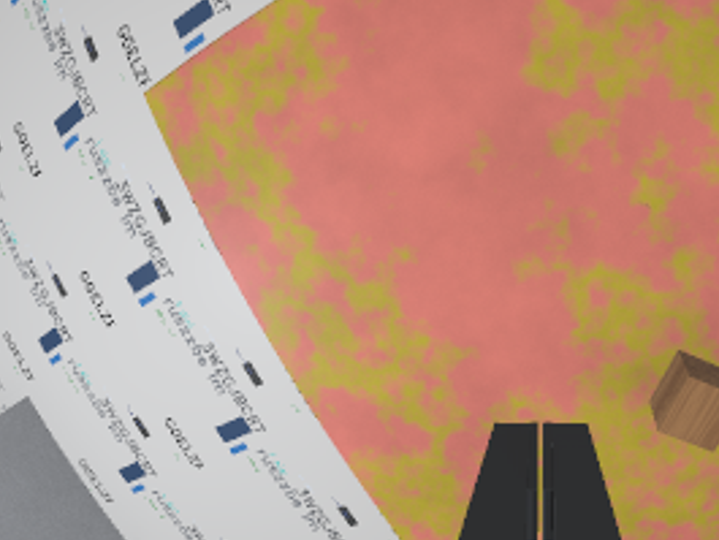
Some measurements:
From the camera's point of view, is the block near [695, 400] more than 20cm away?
yes

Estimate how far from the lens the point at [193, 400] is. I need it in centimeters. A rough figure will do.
131

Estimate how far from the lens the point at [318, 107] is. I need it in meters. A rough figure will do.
0.37

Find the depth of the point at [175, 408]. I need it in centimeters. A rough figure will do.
134

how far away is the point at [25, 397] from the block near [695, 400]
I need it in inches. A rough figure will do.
63

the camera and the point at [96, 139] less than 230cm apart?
yes

